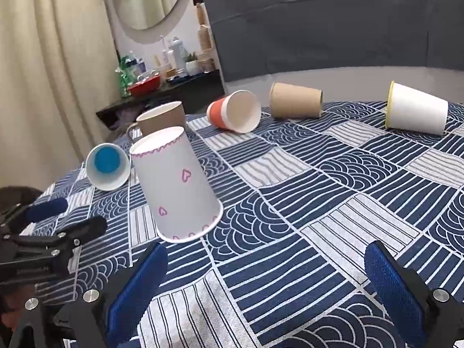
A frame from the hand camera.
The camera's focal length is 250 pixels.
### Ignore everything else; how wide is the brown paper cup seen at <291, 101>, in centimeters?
5.8 cm

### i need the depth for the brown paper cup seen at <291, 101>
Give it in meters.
0.414 m

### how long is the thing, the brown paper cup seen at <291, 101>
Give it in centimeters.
9.1 cm

